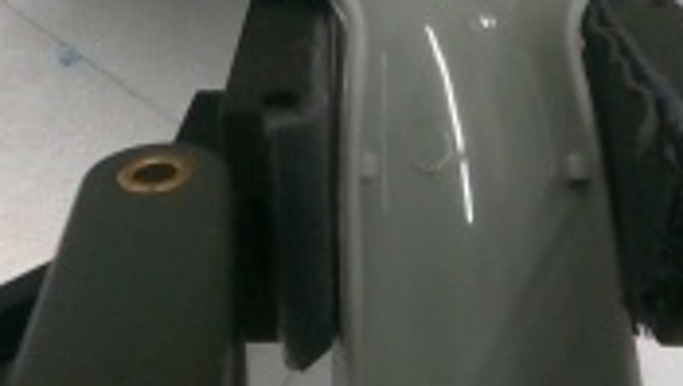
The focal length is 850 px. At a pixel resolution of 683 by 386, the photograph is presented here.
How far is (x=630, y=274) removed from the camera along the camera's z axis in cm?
8.6

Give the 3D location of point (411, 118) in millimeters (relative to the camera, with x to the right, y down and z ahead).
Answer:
(8, -8, 94)

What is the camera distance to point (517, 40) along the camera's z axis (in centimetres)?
9.7

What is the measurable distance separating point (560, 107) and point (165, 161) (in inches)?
1.69

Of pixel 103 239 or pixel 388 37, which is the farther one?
pixel 388 37

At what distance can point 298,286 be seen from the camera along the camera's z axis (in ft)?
0.28

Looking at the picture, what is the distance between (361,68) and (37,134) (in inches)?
1.93

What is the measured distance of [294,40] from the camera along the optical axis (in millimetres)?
90

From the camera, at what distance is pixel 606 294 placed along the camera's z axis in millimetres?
85

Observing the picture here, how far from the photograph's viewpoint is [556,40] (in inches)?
3.82

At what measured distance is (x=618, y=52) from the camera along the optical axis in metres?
0.09

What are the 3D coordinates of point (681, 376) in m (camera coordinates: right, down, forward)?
(0.055, 0.029, 0.135)

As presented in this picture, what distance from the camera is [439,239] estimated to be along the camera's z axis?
0.09 metres

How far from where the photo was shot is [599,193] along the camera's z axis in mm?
89

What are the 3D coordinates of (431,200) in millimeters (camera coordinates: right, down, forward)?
(10, 1, 90)

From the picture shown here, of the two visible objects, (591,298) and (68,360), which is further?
(591,298)

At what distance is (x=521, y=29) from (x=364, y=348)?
1.64 inches

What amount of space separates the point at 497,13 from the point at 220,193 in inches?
1.70

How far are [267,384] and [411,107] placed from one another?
47mm

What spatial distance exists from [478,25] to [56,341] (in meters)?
0.06
